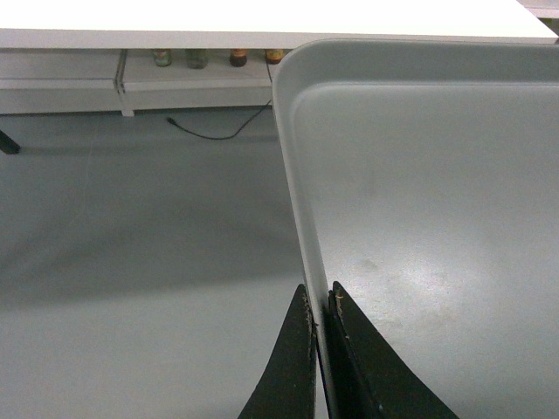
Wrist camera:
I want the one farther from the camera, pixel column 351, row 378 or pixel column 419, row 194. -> Pixel column 419, row 194.
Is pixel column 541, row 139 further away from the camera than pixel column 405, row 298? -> Yes.
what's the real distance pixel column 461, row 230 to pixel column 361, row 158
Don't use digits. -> Four centimetres.
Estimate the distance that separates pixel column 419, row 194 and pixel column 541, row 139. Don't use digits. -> Seven centimetres.
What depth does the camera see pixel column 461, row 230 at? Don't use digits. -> Twelve centimetres.
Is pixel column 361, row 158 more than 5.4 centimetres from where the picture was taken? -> Yes.
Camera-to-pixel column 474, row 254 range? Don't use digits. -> Twelve centimetres.
